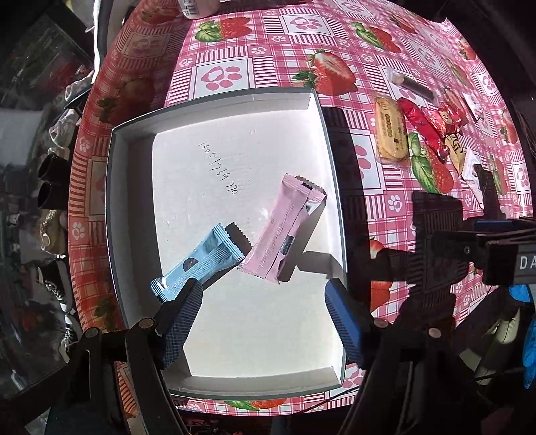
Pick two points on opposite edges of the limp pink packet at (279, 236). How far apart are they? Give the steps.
True size ≈ 9.1 cm
Edges: (260, 277), (306, 183)
Size in the image = √((306 − 260)² + (277 − 183)²) = 105 px
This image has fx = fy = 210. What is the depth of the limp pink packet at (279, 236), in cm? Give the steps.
Depth = focal length × true size / size in the image = 210 × 9.1 / 105 = 18.2 cm
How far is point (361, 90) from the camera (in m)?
0.190
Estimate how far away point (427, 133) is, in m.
0.174
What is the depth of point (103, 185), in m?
0.176
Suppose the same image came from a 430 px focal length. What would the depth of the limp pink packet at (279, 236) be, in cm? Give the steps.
Depth = focal length × true size / size in the image = 430 × 9.1 / 105 = 37.3 cm
